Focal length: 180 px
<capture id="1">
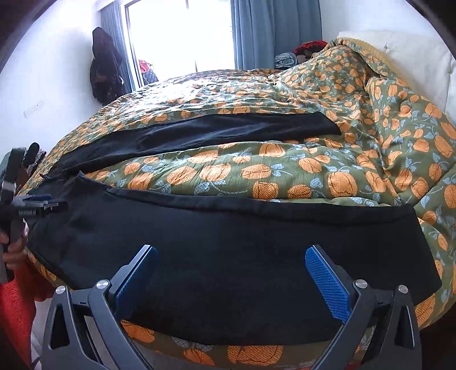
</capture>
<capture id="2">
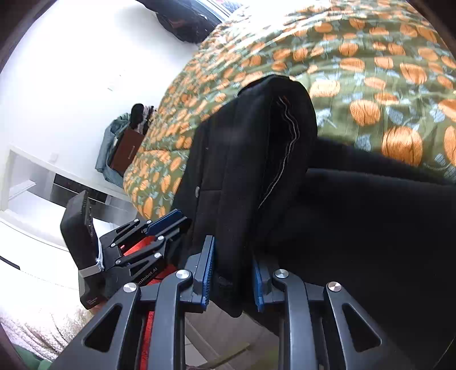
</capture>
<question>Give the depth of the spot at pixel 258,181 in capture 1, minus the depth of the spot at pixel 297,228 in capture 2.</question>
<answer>9.1 centimeters</answer>
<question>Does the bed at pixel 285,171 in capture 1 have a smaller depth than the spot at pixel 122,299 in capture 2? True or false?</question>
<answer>false</answer>
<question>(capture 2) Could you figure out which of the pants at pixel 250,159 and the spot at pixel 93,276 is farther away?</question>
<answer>the spot at pixel 93,276</answer>
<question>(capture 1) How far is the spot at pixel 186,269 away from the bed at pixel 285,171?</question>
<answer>about 18.0 centimeters</answer>
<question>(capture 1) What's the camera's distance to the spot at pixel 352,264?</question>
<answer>about 12.5 centimeters</answer>
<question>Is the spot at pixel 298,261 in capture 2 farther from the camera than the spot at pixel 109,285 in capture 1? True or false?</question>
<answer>true</answer>
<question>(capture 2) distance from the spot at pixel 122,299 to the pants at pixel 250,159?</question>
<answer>about 9.7 centimeters</answer>
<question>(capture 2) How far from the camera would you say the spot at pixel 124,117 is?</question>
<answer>about 149.3 centimeters</answer>
